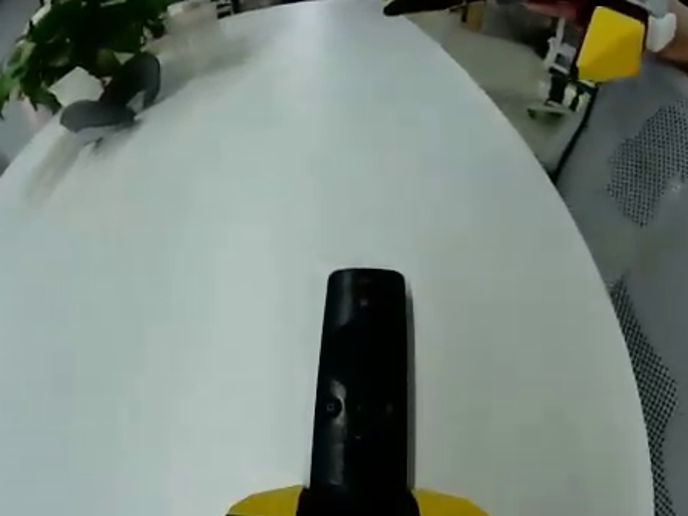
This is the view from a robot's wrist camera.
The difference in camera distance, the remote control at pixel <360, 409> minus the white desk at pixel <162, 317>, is -2.2 inches.
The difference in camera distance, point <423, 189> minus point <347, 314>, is 3.2 inches.
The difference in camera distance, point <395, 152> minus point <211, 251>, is 1.9 inches.
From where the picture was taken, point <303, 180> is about 8.8 inches away.
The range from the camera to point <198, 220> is 8.2 inches.
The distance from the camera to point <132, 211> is 9.0 inches.
